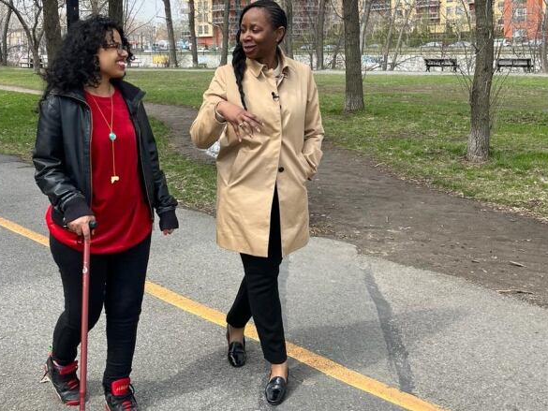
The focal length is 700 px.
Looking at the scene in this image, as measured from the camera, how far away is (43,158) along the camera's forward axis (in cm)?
297

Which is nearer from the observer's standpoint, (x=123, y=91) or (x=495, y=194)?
(x=123, y=91)

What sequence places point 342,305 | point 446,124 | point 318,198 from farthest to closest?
point 446,124 → point 318,198 → point 342,305

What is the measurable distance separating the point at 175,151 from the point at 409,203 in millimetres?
4824

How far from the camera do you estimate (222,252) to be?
235 inches

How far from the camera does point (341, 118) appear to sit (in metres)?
15.6

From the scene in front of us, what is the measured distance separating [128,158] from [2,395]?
55.3 inches

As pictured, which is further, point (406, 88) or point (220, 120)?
point (406, 88)

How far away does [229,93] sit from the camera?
10.8 feet

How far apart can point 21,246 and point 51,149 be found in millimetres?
3443

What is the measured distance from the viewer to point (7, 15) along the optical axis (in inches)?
2270

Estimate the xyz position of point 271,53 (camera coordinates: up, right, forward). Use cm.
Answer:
(72, -1, 334)

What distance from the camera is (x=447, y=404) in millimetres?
3442

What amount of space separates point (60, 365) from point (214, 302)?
1.55 meters

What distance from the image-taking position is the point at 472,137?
407 inches

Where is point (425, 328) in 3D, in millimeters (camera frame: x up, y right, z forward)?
(-762, 941, 4381)

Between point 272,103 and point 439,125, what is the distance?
11.3 metres

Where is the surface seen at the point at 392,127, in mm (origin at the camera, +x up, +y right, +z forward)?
(1542, 2355, 13971)

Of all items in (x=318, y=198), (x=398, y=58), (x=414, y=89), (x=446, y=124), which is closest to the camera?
(x=318, y=198)

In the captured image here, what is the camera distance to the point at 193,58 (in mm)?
55271

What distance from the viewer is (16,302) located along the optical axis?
472 centimetres

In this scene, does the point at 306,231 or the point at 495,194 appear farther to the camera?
the point at 495,194

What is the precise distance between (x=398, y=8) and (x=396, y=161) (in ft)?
174
